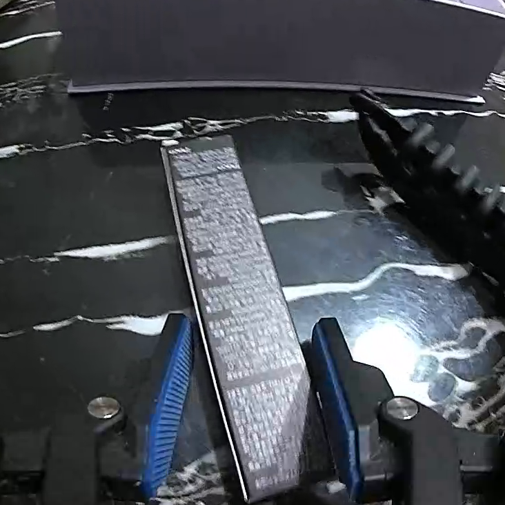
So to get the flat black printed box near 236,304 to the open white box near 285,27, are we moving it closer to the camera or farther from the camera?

farther

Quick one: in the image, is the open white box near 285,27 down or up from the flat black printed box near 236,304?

up

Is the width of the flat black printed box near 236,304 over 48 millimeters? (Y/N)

N

